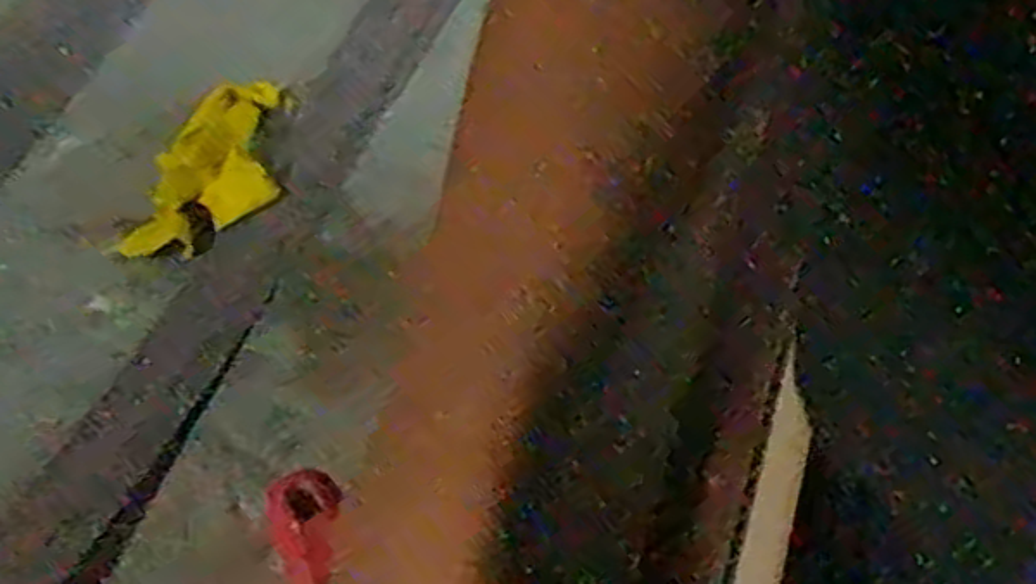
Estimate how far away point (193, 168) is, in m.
0.466
